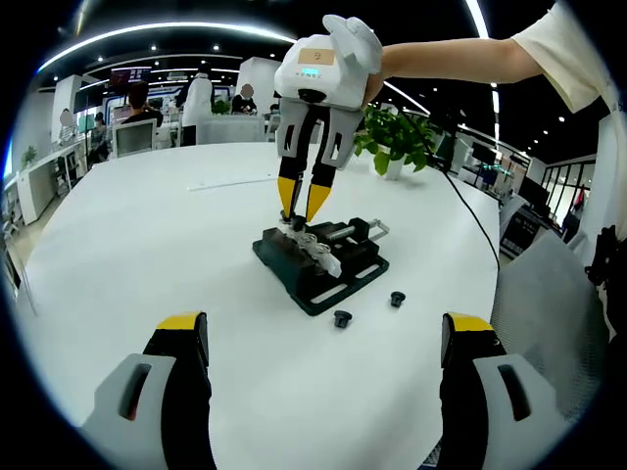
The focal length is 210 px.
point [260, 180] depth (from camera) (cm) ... 51.2
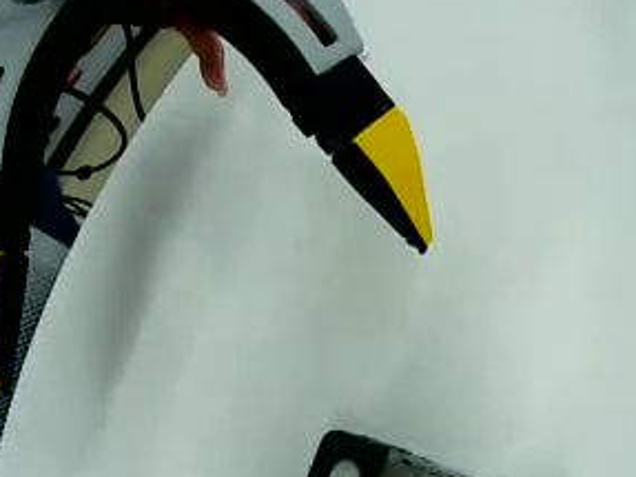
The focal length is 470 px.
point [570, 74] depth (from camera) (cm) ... 24.7
